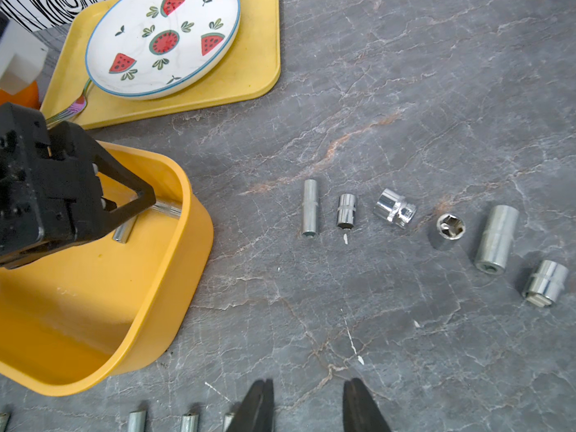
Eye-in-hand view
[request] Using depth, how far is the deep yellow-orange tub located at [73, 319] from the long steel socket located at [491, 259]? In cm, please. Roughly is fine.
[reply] 35 centimetres
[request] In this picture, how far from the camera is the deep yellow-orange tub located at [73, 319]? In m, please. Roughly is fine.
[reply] 0.25 metres
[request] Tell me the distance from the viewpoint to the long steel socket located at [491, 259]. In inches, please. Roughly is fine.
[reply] 8 inches
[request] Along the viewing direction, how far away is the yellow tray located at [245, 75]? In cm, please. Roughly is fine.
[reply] 32 centimetres
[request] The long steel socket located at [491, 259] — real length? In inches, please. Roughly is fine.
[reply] 2 inches
